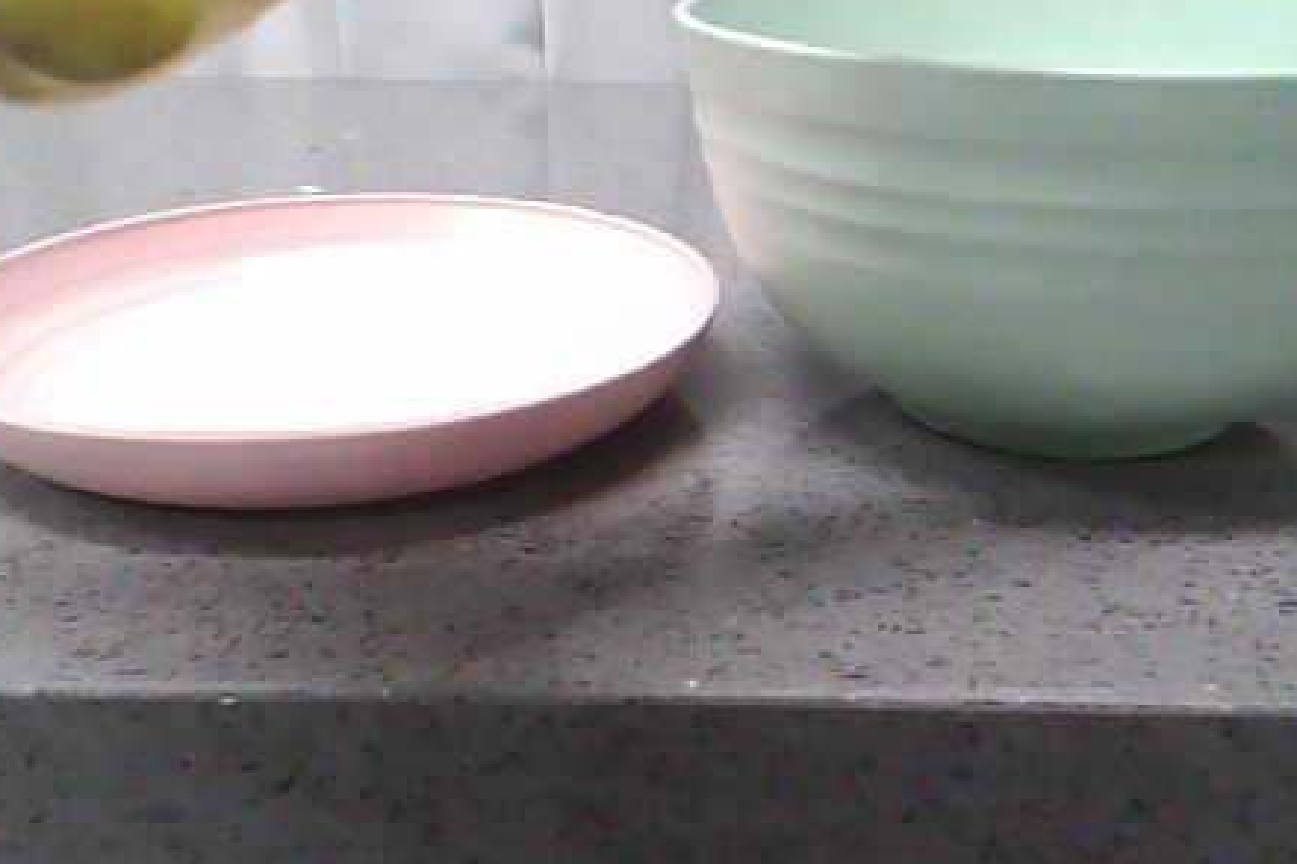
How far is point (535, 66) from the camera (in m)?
0.84
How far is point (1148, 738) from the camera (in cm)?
25.1
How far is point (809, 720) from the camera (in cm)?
25.1
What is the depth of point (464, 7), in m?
0.82
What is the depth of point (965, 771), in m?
0.26
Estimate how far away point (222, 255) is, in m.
0.44
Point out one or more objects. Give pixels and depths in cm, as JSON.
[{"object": "pink plate", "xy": [116, 355], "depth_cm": 40.0}, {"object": "green ribbed bowl", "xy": [1044, 207], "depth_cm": 26.7}]
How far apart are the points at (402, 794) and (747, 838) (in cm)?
6.2
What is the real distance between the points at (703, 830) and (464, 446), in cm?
9.2
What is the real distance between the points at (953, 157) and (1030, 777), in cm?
11.4
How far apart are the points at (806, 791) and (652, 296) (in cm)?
19.5
